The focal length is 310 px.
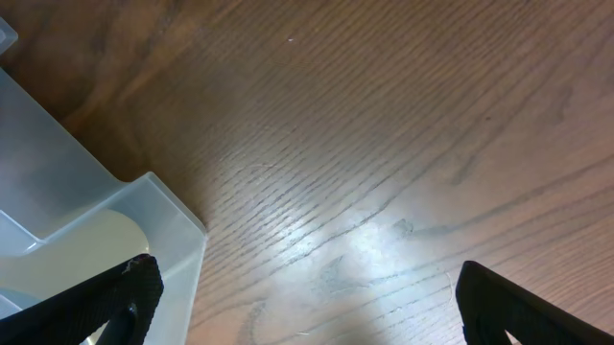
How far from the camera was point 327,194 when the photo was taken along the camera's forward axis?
222 mm

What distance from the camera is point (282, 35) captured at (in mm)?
183

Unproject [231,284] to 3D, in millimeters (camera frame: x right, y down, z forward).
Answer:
(-58, 90, 248)

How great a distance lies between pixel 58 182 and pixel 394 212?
23.4 centimetres

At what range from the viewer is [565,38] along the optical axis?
0.189 meters

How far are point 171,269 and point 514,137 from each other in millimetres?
267

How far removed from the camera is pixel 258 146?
8.14 inches

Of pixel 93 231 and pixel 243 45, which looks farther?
pixel 93 231

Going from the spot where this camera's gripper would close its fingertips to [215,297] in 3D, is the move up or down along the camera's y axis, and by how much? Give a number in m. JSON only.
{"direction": "down", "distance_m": 0.068}

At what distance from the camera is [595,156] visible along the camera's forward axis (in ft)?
0.719

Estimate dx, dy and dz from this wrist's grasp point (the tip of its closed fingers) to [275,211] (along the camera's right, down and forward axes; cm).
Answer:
(-2.0, -0.6, 13.0)

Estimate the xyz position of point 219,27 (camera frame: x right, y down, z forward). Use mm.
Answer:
(-49, -83, 179)

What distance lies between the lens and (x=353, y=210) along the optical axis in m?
0.228

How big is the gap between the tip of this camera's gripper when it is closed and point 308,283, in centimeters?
16.5

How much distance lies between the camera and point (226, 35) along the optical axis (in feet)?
0.594

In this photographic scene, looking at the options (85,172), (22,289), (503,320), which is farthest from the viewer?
(22,289)

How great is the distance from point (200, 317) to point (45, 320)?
0.223 meters

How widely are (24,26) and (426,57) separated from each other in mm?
234

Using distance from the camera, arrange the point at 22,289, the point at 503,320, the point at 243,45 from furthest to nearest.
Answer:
1. the point at 22,289
2. the point at 243,45
3. the point at 503,320

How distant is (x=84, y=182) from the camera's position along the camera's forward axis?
0.208m

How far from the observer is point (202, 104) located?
19.5 cm

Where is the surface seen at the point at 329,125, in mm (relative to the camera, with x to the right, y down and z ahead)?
(17, -30, 203)

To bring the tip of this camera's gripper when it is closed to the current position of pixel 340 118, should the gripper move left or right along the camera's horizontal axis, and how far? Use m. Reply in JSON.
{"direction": "right", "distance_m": 0.023}

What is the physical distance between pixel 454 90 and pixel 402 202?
0.084m

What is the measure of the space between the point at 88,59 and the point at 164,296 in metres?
0.179

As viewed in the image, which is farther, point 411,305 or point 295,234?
point 411,305
